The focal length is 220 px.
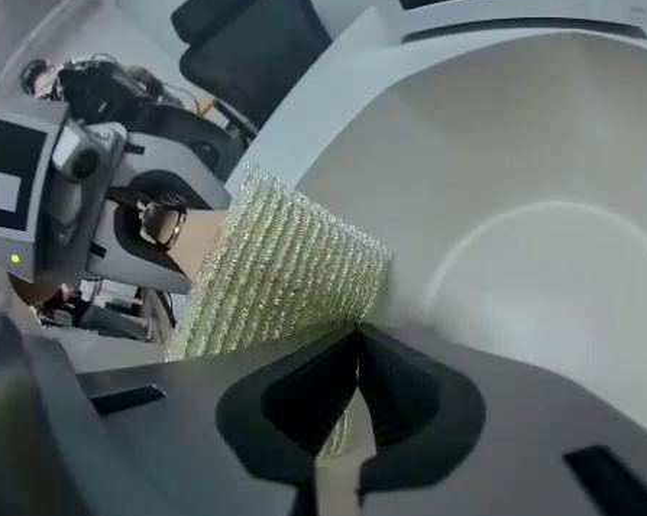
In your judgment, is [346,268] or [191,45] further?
[191,45]

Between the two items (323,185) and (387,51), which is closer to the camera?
(323,185)

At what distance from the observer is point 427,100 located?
0.299ft

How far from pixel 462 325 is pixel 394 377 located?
6.7 cm

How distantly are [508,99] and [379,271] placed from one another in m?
0.129

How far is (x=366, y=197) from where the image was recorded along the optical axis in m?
0.115

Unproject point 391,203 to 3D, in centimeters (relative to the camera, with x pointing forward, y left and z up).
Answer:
(11.8, -3.9, 3.1)

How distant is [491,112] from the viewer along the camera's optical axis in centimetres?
8.5

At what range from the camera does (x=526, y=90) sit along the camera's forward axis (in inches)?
2.65

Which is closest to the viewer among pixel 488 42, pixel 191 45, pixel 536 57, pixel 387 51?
pixel 536 57

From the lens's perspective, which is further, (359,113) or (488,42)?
(488,42)

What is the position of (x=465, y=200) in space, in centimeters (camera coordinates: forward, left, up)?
(11.6, -8.9, 3.4)

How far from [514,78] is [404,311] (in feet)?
0.512

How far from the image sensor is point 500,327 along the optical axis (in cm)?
10.3

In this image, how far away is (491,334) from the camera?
0.105 m

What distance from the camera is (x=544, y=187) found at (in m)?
0.092

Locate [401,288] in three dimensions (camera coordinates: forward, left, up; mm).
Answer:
(131, -48, -20)

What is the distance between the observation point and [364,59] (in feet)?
0.924

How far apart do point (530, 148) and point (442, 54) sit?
0.764 feet

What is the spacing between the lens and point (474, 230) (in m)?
0.120

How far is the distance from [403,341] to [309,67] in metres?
0.927

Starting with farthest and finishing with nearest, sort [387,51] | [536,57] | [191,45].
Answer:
1. [191,45]
2. [387,51]
3. [536,57]

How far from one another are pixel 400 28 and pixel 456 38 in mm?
102
